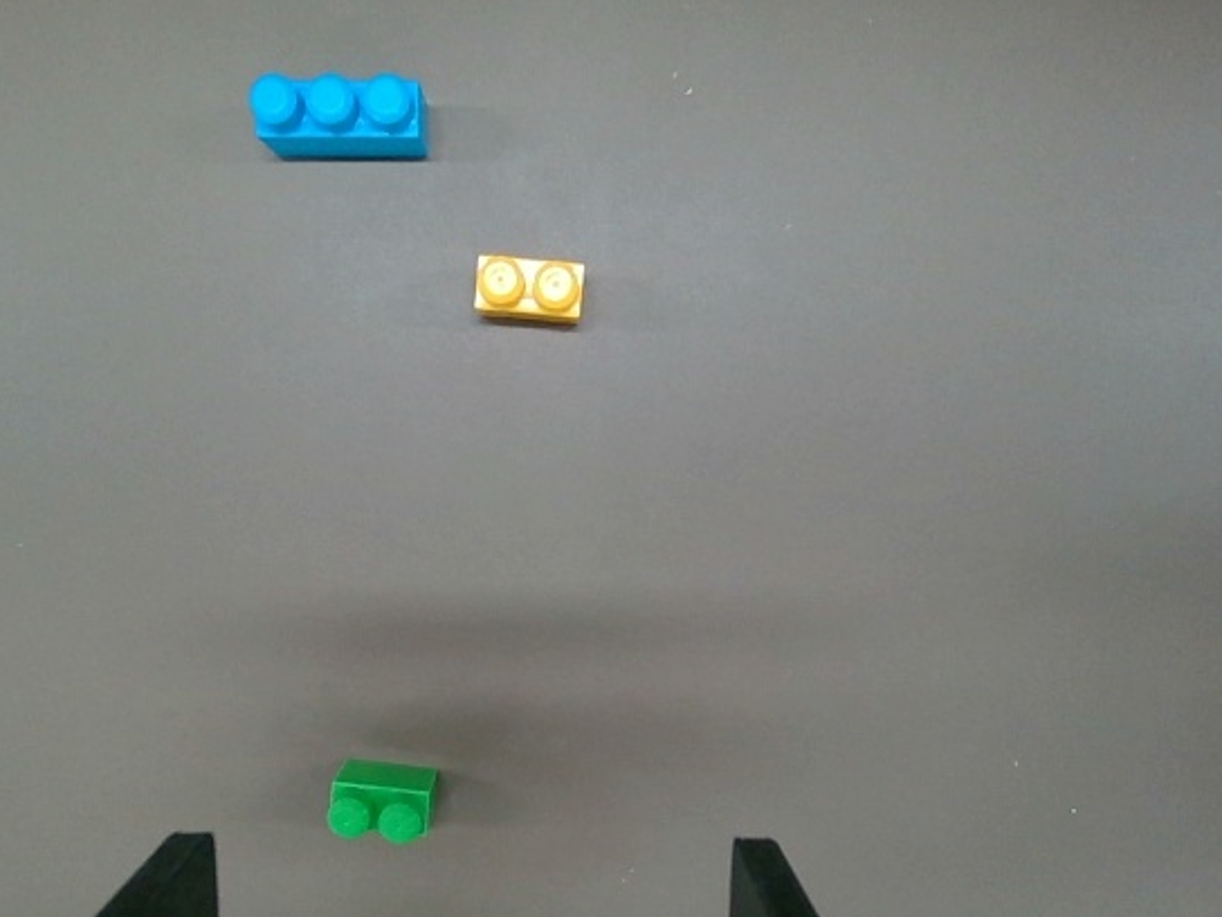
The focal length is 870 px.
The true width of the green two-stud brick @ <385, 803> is 0.065 m.
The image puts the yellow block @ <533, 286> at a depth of 0.497 m.
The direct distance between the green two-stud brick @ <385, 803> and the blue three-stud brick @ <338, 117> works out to 0.405 m.
